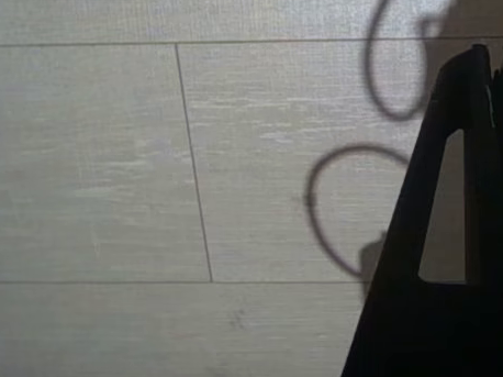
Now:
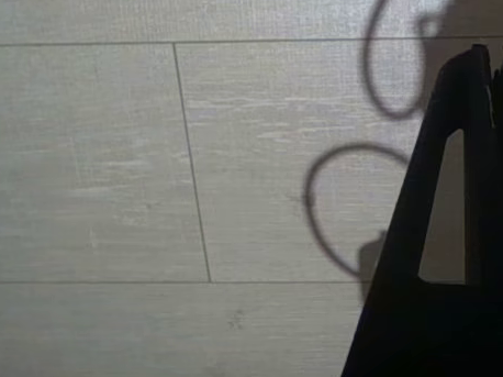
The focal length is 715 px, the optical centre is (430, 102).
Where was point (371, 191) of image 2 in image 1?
[372, 192]
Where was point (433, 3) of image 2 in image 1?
[434, 4]
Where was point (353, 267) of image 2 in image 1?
[354, 268]
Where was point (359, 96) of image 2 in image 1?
[361, 96]
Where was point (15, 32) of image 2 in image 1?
[18, 32]
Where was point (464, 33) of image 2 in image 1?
[464, 34]
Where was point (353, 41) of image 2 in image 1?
[354, 41]
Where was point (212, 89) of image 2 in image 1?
[214, 89]
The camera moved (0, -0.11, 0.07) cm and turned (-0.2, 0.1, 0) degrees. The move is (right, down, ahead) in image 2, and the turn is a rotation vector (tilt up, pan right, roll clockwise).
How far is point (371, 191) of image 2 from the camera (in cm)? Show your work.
Same point in image 1: (372, 192)
Lens distortion: small
Without the rotation = (372, 192) rotated by (0.2, -0.1, 0) degrees = (371, 189)
Disparity in y = 189 - 191 = -2 px, too small to triangulate
Depth ~ 52.6 cm
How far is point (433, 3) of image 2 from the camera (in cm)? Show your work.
Same point in image 1: (434, 4)
Lens distortion: small
Without the rotation = (434, 4) rotated by (0.2, -0.1, 0) degrees = (433, 1)
Disparity in y = 1 - 3 = -2 px, too small to triangulate
Depth ~ 47.9 cm
